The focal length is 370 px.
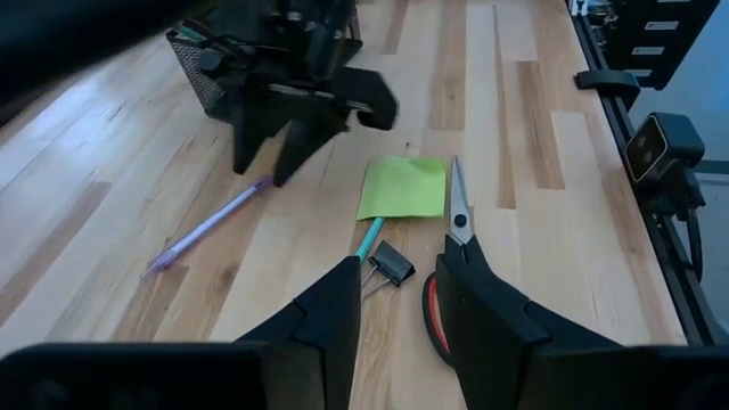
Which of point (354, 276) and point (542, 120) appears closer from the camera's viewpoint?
point (354, 276)

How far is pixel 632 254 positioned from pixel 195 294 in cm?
34.2

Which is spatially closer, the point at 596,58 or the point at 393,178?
the point at 393,178

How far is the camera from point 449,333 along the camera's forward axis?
0.308ft

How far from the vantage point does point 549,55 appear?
0.460 meters

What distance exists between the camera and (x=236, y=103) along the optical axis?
0.308 metres

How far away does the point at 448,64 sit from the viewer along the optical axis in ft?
1.537

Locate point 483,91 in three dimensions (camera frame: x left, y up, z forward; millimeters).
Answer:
(-134, 135, 425)

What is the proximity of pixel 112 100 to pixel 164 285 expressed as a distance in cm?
33.1

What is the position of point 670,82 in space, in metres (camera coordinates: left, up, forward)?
(-0.552, 0.230, 0.665)

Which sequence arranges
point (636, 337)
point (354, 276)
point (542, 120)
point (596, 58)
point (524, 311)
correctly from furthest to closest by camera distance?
point (596, 58) > point (542, 120) > point (636, 337) > point (354, 276) > point (524, 311)

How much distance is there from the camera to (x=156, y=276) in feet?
1.007

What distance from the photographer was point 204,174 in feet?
1.246

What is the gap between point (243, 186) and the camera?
36.4 cm

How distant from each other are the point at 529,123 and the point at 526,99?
0.042 m

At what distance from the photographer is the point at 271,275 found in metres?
0.298

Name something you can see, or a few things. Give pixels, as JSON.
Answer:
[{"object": "scissors", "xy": [452, 246]}]

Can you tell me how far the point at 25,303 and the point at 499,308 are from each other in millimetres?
389
